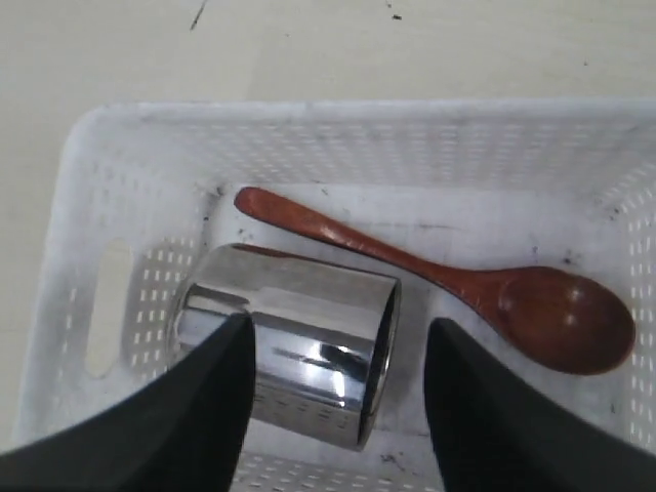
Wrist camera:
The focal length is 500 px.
Please identify which of pixel column 319, row 216 and pixel column 522, row 400 is nearest the camera. pixel column 522, row 400
Looking at this photo, would you say the dark red wooden spoon seen at column 451, row 282 is nearer to the camera than pixel column 36, row 281? Answer yes or no. Yes
Checking: how far is pixel column 466, row 439 from my camera right now, in mm? Leave out the unit. 90
How far from the camera would you say pixel column 157, row 34 is, in mm? Leave out the unit. 298
Estimate depth: pixel column 94, row 387. Answer in mm. Leave out the unit. 222
Under 100 mm from the camera, pixel column 199, row 192? Answer yes or no. No
Calculate the distance from pixel column 522, row 400 to the dark red wooden spoon seen at column 451, row 282. Answer in mm. Leave out the unit. 144
